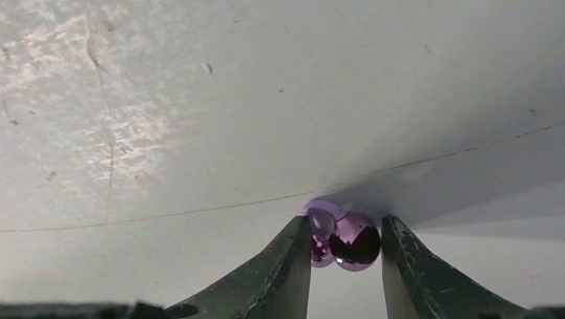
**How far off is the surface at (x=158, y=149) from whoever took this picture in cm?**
roughly 15.2 cm

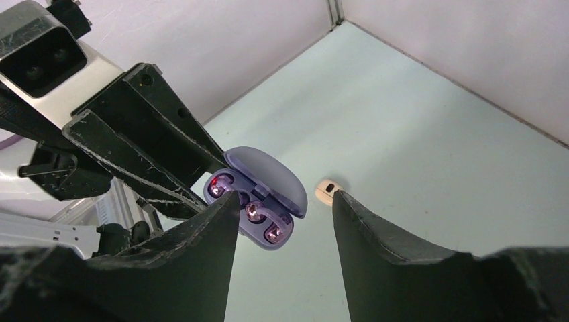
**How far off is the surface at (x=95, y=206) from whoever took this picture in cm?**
roughly 76.3 cm

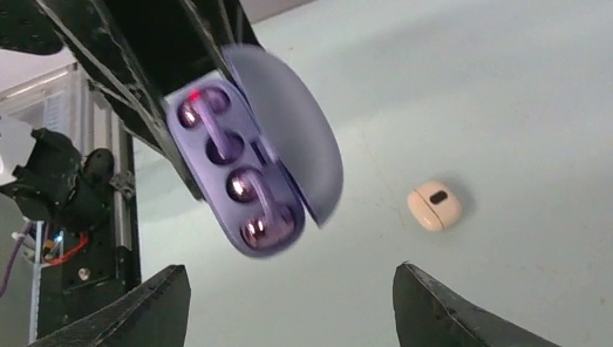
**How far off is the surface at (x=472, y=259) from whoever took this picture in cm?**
roughly 50.3 cm

